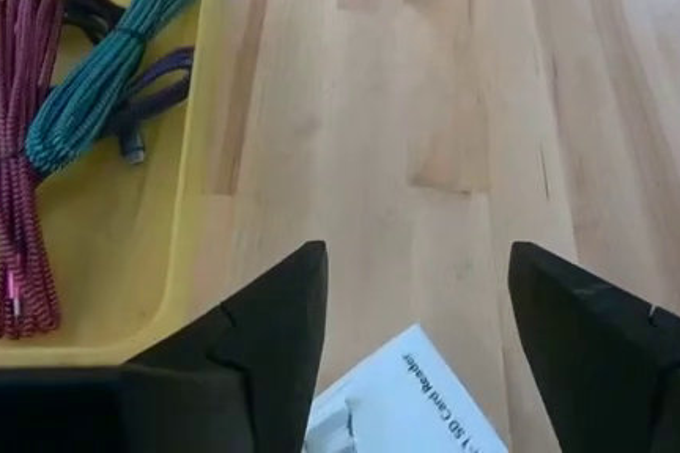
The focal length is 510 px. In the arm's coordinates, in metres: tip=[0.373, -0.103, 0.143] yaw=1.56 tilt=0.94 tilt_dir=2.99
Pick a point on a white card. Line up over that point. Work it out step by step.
White card: pixel (402, 398)
Going straight down, the gripper lands at: (339, 390)
Offset right in the image: about 0.029 m
Offset up in the image: about -0.003 m
Image right, in the arm's axes = (cos(yaw), sin(yaw)) = (cos(1.56), sin(1.56)) = (0.011, 1.000)
Image up, in the arm's axes = (-sin(yaw), cos(yaw)) = (-1.000, 0.011)
Move = offset right * image right + offset up * image up = 0.029 * (0.011, 1.000) + (-0.003) * (-1.000, 0.011) = (0.003, 0.029) m
Goal = tip + move = (0.373, -0.103) + (0.003, 0.029) = (0.376, -0.074) m
Distance to move = sqrt(0.003^2 + 0.029^2) = 0.029 m
Lined up before the move (within 0.02 m)? 0.029 >= 0.02, so no
